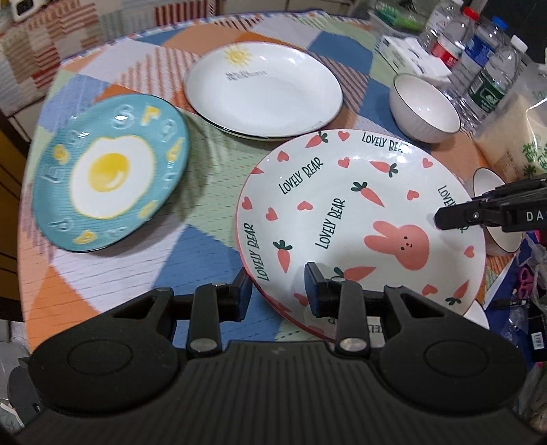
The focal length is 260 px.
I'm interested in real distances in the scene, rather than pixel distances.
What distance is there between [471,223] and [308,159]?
14.5 centimetres

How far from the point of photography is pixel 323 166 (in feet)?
0.713

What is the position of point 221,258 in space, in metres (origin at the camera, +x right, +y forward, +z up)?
(-0.051, 0.226, -0.042)

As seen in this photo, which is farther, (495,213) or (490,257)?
(490,257)

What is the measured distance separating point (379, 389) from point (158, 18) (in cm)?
134.4

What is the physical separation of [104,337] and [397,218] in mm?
208

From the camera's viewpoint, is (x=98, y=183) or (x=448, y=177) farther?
(x=98, y=183)

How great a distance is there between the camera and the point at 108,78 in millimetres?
308

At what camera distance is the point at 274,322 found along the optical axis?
8.24 inches

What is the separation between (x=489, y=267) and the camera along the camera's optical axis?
26.2 centimetres

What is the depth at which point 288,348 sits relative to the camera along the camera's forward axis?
0.060 metres

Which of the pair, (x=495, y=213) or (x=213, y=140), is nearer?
(x=495, y=213)

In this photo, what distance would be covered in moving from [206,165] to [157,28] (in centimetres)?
39.5

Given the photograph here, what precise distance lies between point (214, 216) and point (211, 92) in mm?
173

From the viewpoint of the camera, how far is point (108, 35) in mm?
767

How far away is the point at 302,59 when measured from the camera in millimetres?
332

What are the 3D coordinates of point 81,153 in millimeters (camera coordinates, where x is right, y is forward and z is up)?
(-238, 239, 73)

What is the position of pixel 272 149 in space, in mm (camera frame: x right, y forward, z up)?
(-5, 286, 72)

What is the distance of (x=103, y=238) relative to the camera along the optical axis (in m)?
0.195

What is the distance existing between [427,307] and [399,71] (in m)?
0.485

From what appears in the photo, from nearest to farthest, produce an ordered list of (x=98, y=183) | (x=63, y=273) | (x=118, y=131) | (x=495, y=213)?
(x=495, y=213) → (x=63, y=273) → (x=98, y=183) → (x=118, y=131)

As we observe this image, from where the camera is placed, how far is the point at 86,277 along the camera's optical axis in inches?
7.64

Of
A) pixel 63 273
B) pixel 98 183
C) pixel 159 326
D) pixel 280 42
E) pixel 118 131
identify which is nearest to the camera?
pixel 159 326
